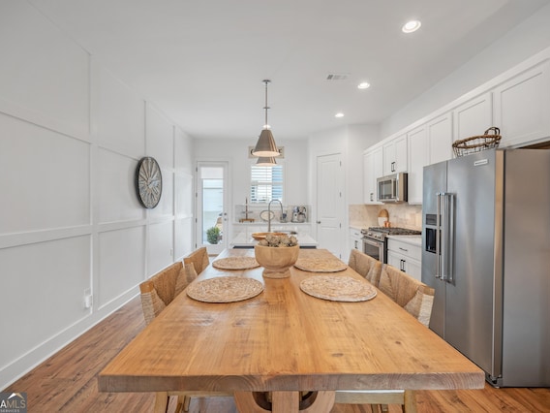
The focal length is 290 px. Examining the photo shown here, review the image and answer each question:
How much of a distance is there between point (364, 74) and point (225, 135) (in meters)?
3.58

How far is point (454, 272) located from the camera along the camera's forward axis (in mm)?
2234

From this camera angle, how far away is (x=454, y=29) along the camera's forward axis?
2.40 m

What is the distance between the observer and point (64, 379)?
6.59ft

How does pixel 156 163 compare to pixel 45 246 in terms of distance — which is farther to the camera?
pixel 156 163

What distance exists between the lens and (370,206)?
5363mm

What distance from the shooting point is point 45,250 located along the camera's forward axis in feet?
7.41

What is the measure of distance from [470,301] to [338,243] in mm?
3426

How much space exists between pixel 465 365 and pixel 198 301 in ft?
3.28

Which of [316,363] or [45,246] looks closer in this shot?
[316,363]

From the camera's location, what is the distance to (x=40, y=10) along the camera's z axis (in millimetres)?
2143

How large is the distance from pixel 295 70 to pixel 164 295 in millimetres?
2686

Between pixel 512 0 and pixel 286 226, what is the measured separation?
4706 mm

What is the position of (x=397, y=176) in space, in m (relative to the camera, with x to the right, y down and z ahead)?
(1.66, -0.40, 3.86)

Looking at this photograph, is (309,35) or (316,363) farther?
(309,35)

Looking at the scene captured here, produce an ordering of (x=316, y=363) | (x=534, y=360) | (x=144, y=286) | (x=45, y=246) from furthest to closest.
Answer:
(x=45, y=246) > (x=534, y=360) > (x=144, y=286) > (x=316, y=363)

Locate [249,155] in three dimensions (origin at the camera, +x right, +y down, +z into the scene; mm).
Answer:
(-588, -1163, 6539)

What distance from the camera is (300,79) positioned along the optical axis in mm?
3360

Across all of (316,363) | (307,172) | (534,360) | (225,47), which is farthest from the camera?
(307,172)

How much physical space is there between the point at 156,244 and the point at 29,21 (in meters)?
3.09

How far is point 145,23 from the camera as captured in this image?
2.32 metres

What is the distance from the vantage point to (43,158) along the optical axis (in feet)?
7.30

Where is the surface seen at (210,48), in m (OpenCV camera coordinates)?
(-0.61, -1.48, 2.69)
